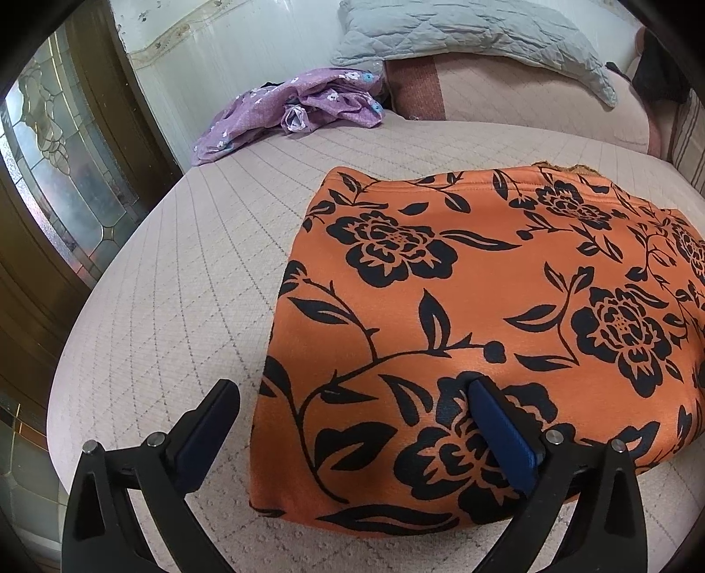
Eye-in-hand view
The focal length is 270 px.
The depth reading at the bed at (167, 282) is 9.6 inches.
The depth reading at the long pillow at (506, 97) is 14.4 inches.
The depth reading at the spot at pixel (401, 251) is 6.1 inches.
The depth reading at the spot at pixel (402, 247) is 6.2 inches.
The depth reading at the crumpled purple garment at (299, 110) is 15.3 inches.
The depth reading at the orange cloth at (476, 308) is 4.9 inches.
